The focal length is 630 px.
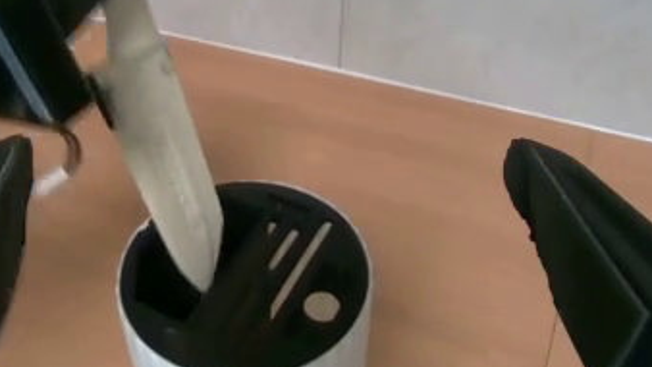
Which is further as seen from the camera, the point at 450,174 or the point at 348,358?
the point at 450,174

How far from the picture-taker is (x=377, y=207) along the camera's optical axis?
2.242 ft

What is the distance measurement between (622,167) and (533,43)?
6.57 inches

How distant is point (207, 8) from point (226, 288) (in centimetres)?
60.5

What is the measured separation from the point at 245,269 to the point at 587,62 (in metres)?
0.526

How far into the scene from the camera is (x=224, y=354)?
0.331 m

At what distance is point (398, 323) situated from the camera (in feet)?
1.885

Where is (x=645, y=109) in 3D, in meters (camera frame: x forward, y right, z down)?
(0.749, 0.346, -0.082)

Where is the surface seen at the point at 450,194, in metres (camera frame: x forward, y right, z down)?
(0.705, 0.130, 0.011)

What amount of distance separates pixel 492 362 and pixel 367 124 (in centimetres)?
34.4

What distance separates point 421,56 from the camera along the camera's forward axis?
803 millimetres

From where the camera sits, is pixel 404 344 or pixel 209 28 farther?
pixel 209 28

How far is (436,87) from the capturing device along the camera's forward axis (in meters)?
0.819

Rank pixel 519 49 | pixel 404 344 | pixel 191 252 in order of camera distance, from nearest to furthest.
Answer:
pixel 191 252 → pixel 404 344 → pixel 519 49

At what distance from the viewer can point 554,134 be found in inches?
30.84

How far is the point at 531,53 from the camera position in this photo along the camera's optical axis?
752 mm

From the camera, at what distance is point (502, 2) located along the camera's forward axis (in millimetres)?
725

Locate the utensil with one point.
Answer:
(163,153)
